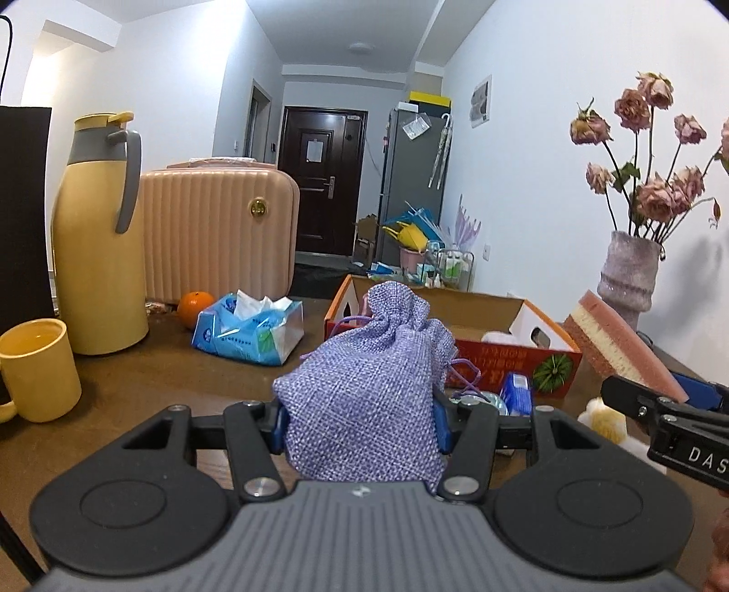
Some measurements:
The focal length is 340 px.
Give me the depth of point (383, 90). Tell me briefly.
About 4.0 m.
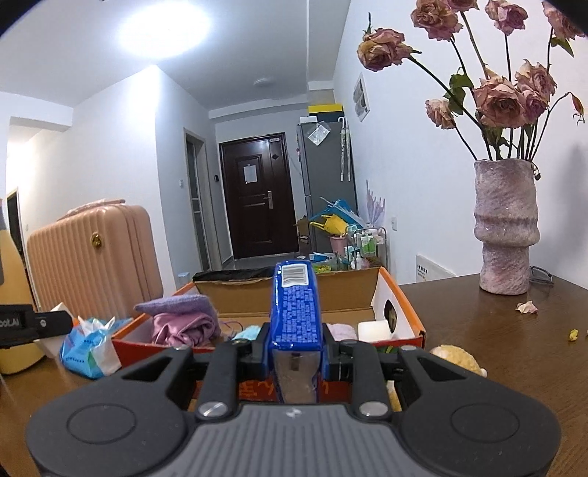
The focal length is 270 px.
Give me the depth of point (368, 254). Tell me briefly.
About 1.8 m.
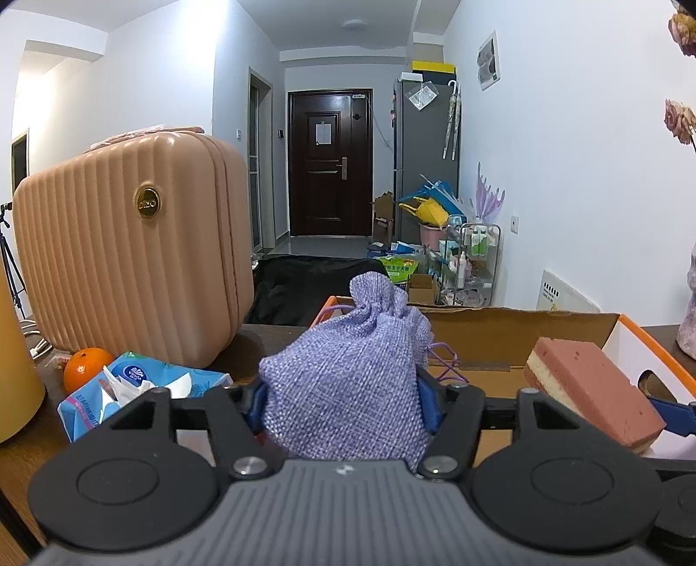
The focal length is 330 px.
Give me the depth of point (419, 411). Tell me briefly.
About 0.1 m.
